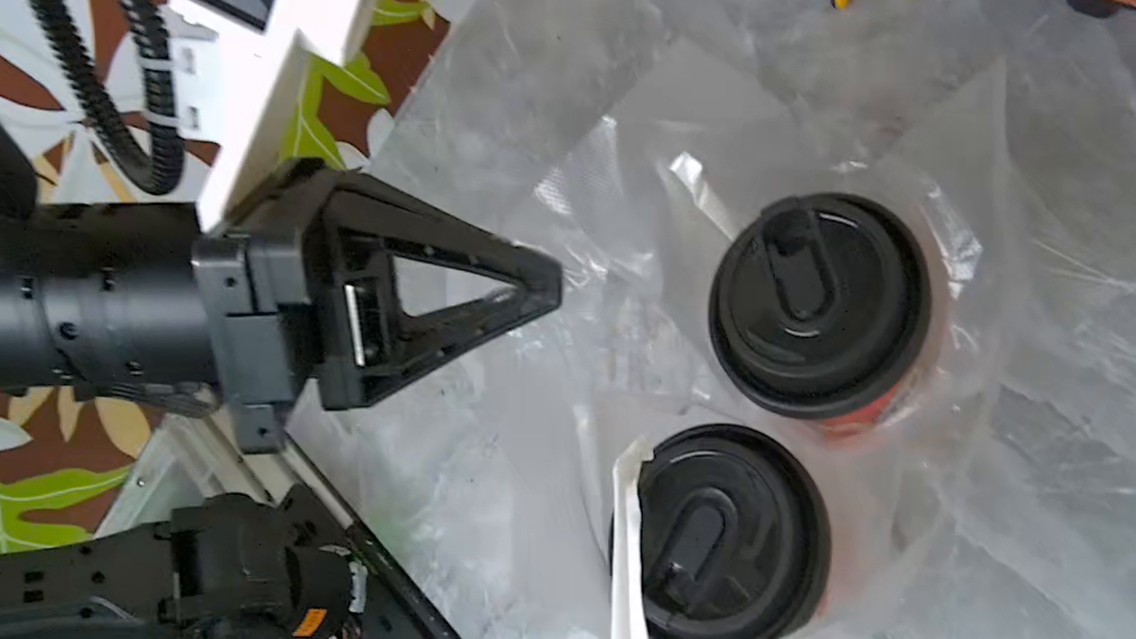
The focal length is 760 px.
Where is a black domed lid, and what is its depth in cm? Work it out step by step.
Position in the image: (823, 290)
Edges: (819, 195), (819, 418)
Span in the image = 418 − 195 = 223 px
Real span ≈ 8.3 cm
Depth = focal length × real span ÷ span in the image = 760 × 8.3 ÷ 223 = 28.3 cm
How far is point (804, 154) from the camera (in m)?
0.52
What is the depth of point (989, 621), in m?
0.40
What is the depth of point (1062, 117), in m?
0.45
